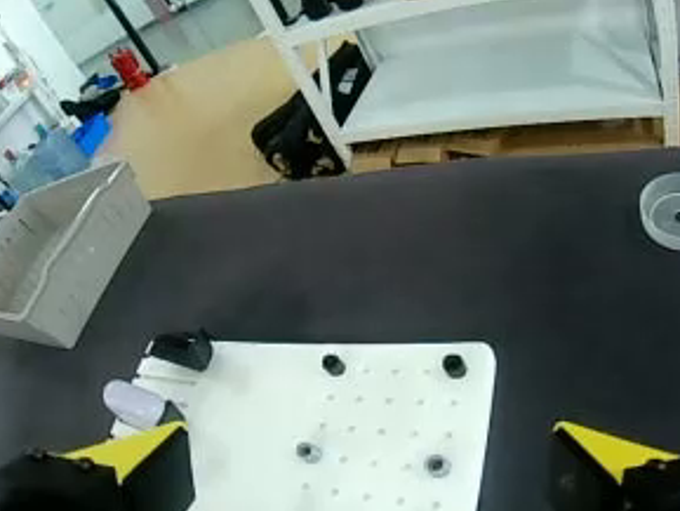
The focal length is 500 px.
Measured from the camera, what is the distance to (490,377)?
26.9 centimetres

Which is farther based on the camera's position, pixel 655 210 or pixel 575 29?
pixel 575 29

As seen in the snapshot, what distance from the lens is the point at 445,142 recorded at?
1.636 metres

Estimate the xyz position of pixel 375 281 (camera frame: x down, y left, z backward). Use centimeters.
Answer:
(1.9, -2.6, -36.6)

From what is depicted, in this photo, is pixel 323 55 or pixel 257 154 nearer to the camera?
pixel 323 55

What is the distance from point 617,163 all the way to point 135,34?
4.517 m

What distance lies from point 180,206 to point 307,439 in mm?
386

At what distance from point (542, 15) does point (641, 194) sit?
1.596m

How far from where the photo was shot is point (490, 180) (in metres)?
0.385

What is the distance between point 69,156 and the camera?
8.299 ft

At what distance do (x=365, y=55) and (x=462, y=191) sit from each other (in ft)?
5.793

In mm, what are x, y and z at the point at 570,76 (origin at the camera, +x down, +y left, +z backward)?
(-581, -729, -1403)

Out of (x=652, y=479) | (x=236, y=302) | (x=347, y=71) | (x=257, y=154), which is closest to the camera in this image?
(x=652, y=479)

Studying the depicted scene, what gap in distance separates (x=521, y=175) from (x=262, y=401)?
0.853ft

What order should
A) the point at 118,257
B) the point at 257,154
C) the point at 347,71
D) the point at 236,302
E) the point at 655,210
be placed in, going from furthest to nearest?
1. the point at 257,154
2. the point at 347,71
3. the point at 118,257
4. the point at 236,302
5. the point at 655,210

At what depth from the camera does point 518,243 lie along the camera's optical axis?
1.083 feet

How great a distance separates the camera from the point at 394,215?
405 millimetres

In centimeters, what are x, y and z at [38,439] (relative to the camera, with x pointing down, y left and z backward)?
(18.6, 31.5, -42.0)

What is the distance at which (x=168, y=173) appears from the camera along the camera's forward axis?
2.506m

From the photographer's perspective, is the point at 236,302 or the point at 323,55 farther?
the point at 323,55

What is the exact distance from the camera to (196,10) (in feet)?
11.825

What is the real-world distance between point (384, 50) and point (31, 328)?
72.19 inches

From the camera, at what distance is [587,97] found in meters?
1.309
